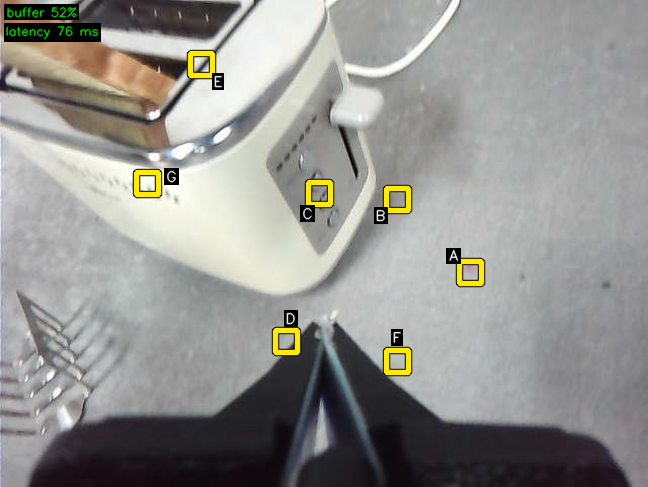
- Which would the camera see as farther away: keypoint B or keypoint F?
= keypoint B
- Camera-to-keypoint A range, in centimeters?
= 34.5
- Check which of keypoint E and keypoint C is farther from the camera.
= keypoint C
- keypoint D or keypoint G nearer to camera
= keypoint G
